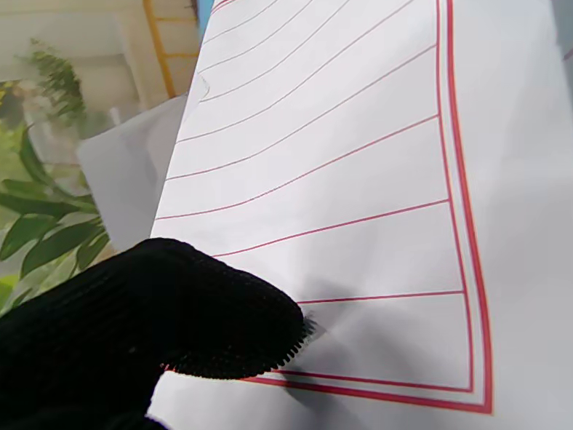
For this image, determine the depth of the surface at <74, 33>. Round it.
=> 0.53 m
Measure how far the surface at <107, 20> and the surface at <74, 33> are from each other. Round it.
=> 0.05 m
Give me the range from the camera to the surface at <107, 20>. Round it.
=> 0.55 m
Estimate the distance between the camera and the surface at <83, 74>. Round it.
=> 0.53 m
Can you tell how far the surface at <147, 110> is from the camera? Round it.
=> 0.56 m
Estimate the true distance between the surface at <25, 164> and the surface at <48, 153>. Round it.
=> 0.03 m
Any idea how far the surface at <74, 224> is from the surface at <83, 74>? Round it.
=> 0.20 m
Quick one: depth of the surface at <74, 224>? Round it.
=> 0.51 m
